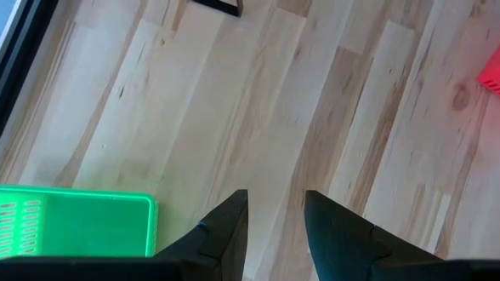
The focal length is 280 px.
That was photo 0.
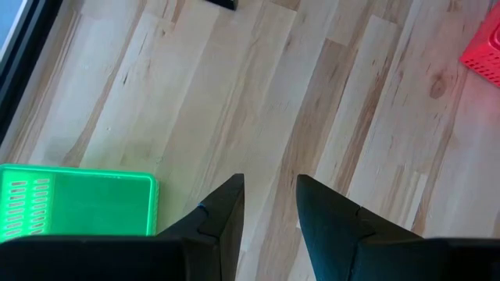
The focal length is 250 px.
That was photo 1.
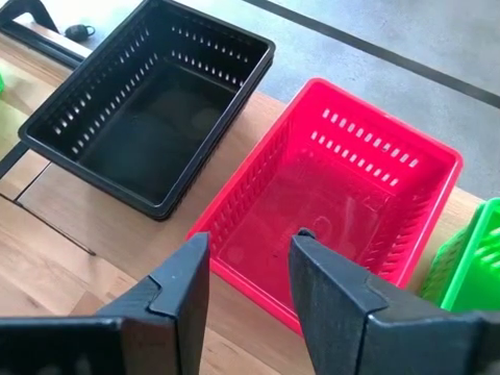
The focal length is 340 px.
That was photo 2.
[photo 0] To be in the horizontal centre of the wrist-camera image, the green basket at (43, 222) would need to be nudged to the right.
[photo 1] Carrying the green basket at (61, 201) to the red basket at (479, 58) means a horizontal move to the right in the frame.
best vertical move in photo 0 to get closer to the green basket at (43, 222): down
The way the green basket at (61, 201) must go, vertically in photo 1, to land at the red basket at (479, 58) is up.
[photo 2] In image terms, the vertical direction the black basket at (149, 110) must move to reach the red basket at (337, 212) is down.
